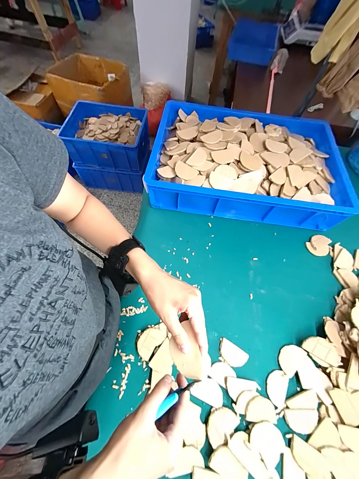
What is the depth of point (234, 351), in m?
0.43
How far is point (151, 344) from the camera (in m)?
0.43
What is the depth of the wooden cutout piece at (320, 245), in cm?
58.4
